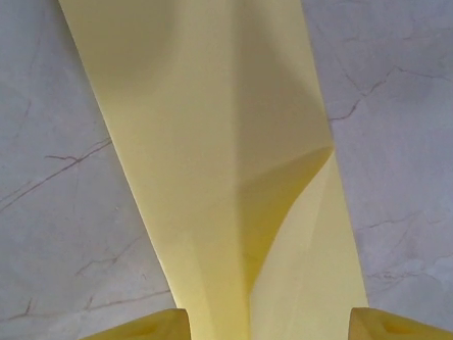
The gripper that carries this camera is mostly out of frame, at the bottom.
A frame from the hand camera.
[request] Given the gripper's current pointing direction, how far ahead of the fingertips is the yellow paper seen at (186, 23)? (in mm)
[reply] 66
[request] Operator question: how far should I jog the arm left/right and up/down to center on the yellow paper seen at (186, 23)? (in mm)
[reply] left by 25, up by 61
